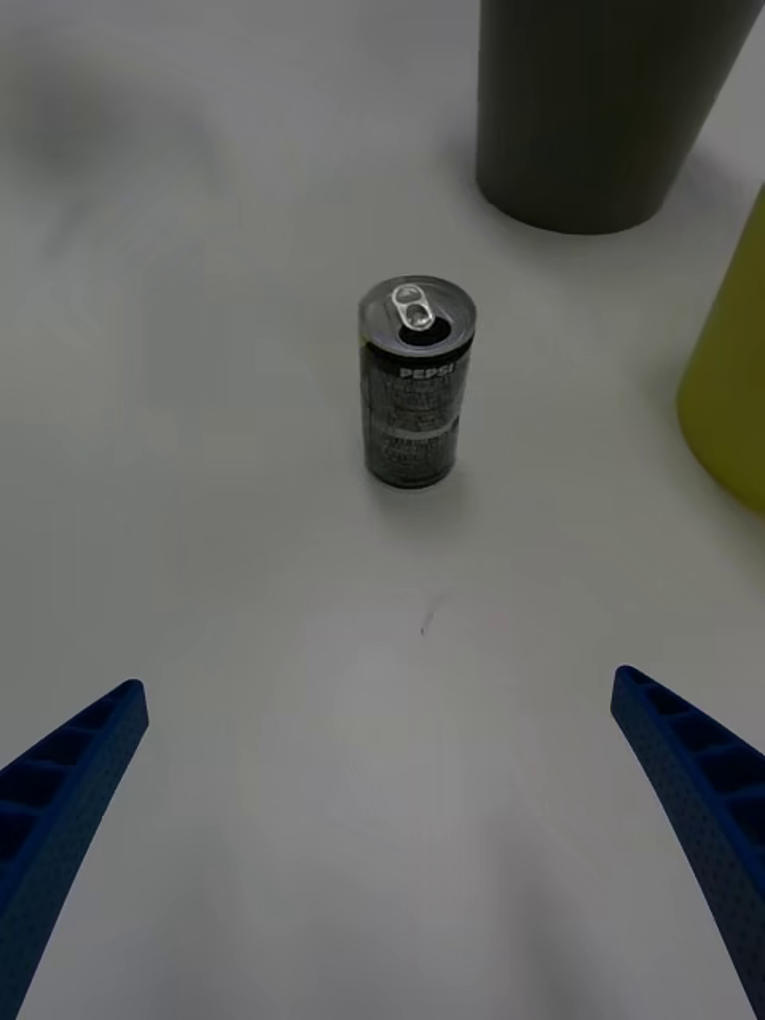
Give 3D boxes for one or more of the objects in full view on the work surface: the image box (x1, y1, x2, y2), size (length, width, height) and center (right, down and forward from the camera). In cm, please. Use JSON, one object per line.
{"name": "black pepsi can", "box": [359, 276, 477, 488], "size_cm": [4.9, 4.8, 9.9], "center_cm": [1.3, -5.7, 31.1]}

